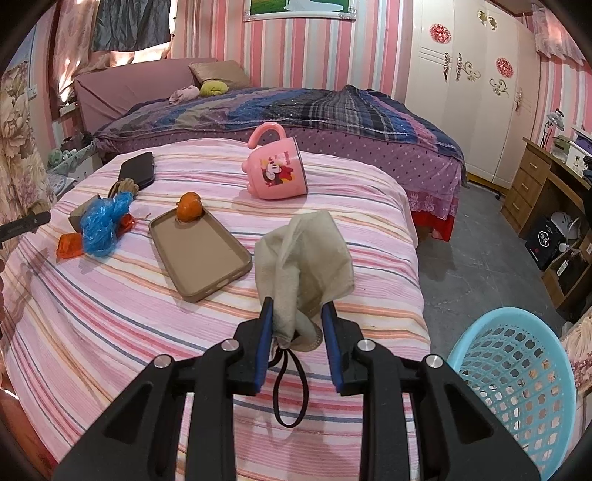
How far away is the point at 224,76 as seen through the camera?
1.952 m

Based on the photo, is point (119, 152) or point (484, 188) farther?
point (484, 188)

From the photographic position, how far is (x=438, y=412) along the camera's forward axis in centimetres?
4.0

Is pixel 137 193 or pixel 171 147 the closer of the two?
pixel 137 193

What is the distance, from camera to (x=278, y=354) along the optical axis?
12.7 centimetres

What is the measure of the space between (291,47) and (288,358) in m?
2.968

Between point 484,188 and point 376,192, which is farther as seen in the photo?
point 484,188

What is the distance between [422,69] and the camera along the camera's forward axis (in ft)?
4.394

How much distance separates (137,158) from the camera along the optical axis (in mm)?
385

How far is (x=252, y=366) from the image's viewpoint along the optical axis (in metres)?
0.068

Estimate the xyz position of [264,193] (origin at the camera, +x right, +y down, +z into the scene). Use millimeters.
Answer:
(-40, -61, 278)

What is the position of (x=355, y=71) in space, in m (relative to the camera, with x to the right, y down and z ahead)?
(0.659, -1.938, 1.988)

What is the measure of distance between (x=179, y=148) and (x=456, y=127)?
2.297 metres

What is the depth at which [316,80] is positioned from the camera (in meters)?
2.169

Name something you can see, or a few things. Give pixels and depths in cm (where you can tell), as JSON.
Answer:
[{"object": "grey mask", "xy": [303, 259], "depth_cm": 12.9}, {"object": "blue basket", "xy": [518, 374]}]

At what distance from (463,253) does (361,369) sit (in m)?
1.259

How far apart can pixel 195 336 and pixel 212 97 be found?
1.774m

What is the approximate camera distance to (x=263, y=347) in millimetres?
80
